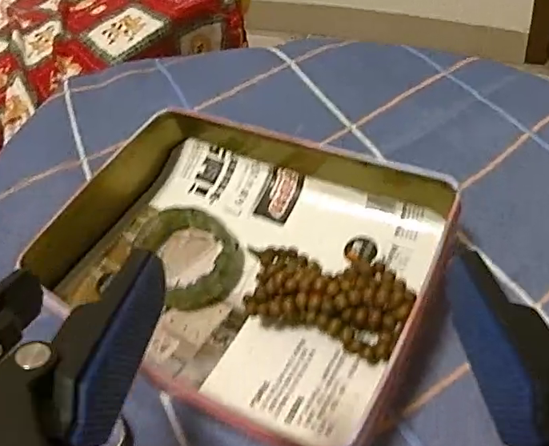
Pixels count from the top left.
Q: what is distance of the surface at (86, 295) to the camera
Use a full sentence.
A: From the viewpoint of this photo, the surface at (86, 295) is 27.7 cm away.
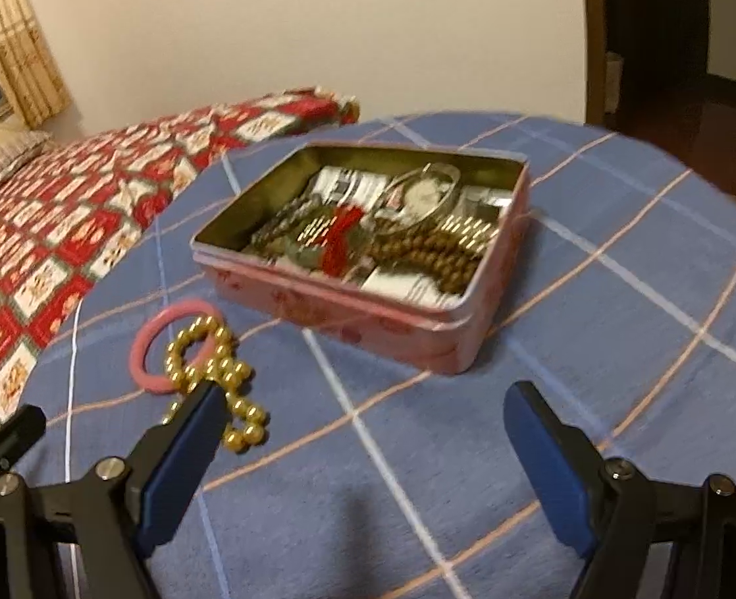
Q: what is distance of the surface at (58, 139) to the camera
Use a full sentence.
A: From the viewpoint of this photo, the surface at (58, 139) is 162.5 cm away.
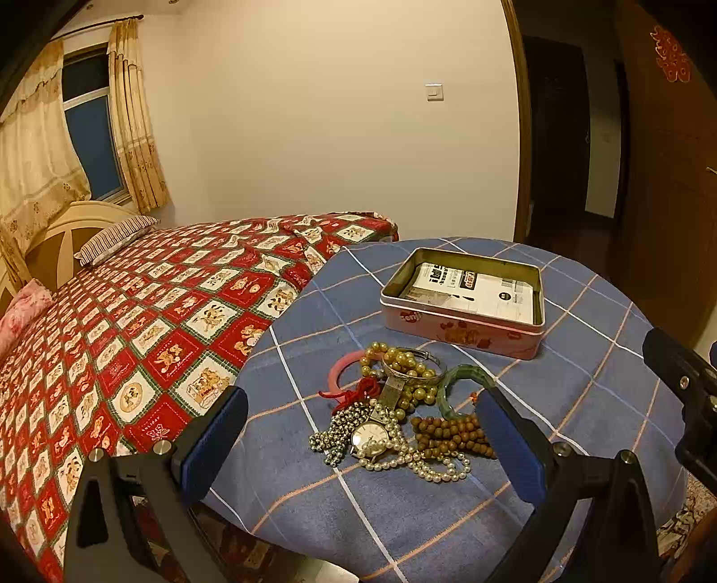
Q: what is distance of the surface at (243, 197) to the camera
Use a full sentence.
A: From the viewpoint of this photo, the surface at (243, 197) is 189.0 cm away.
